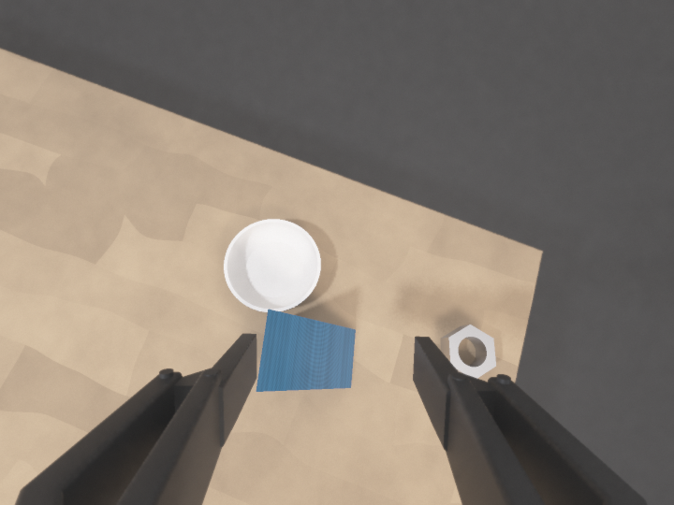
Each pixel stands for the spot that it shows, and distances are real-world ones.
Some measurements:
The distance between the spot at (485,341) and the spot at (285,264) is 18 cm.
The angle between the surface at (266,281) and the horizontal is 0°.
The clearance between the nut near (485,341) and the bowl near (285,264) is 12 cm.
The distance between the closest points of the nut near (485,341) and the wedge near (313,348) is 8 cm.
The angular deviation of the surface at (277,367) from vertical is 36°.
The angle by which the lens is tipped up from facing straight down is 16°.
